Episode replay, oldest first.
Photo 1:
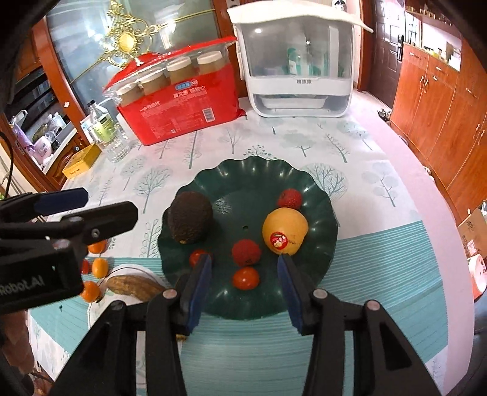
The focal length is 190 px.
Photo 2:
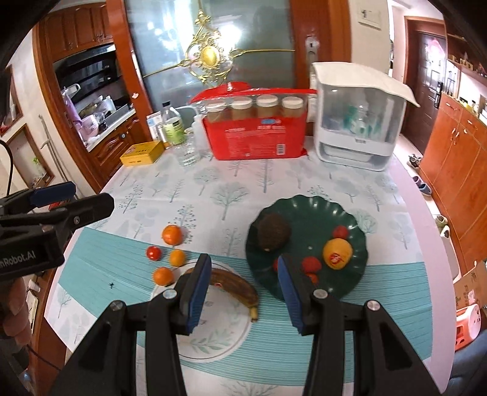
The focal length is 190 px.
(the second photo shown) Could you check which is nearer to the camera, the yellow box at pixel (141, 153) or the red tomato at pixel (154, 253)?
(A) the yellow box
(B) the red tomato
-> B
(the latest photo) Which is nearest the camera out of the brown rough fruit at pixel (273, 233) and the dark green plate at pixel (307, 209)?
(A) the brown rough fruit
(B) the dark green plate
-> A
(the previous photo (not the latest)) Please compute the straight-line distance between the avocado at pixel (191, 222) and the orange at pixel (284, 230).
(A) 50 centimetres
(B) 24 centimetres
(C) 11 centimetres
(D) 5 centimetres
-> C
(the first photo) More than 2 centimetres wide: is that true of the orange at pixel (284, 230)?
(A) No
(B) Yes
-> B
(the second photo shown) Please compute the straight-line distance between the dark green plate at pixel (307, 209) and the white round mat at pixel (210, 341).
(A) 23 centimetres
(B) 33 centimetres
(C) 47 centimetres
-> B
